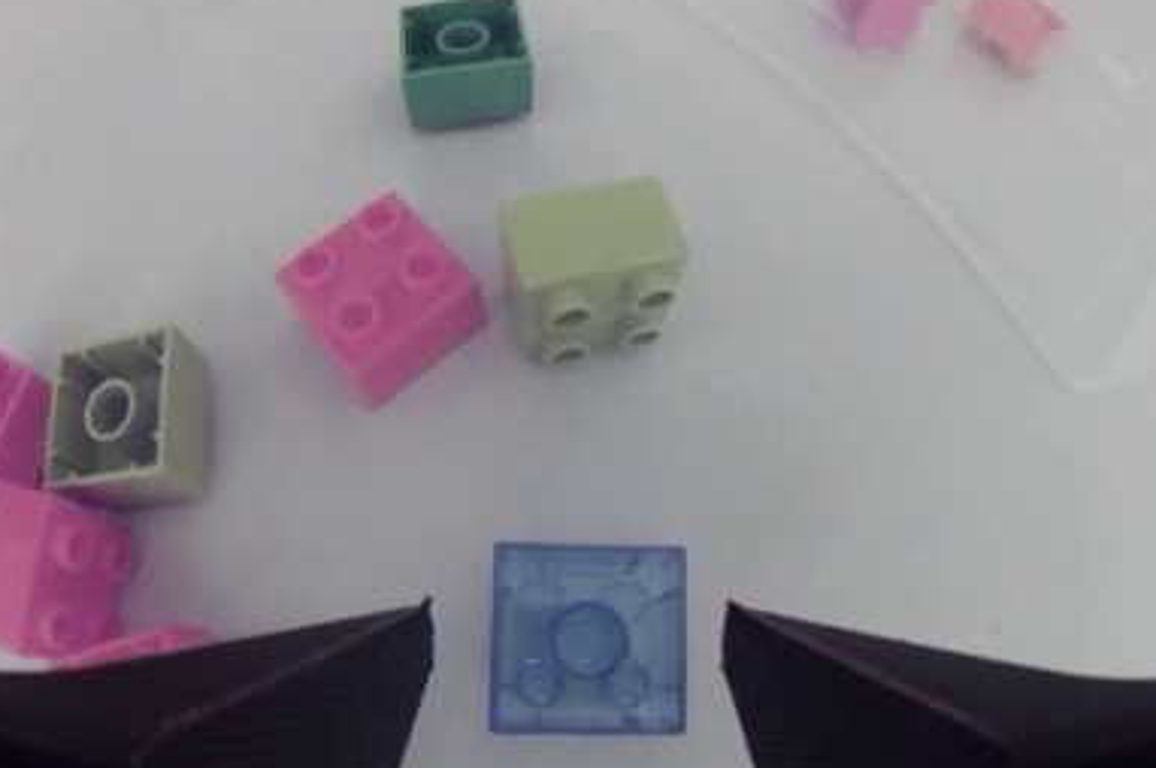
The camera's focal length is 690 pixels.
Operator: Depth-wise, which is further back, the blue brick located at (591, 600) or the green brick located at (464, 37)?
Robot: The green brick.
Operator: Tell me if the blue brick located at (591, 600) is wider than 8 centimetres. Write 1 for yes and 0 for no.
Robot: 0
